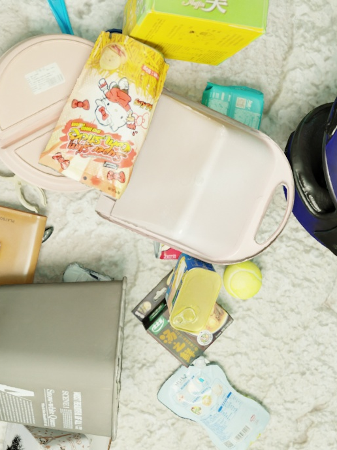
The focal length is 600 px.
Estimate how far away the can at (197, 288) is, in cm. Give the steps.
Edges: (203, 261), (178, 330)
Real size ~ 10.9 cm
Size in pixels = sqrt((203 - 178)**2 + (330 - 261)**2) = 73 px
Depth = focal length * real size / size in pixels = 600 * 10.9 / 73 = 89.6 cm
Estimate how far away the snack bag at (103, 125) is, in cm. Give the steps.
Edges: (139, 41), (77, 181)
Real size ~ 21.2 cm
Size in pixels = sqrt((139 - 77)**2 + (181 - 41)**2) = 153 px
Depth = focal length * real size / size in pixels = 600 * 21.2 / 153 = 83.1 cm
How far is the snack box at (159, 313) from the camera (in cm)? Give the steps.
Edges: (152, 289), (211, 344)
Real size ~ 13.3 cm
Size in pixels = sqrt((211 - 152)**2 + (344 - 289)**2) = 81 px
Depth = focal length * real size / size in pixels = 600 * 13.3 / 81 = 98.5 cm
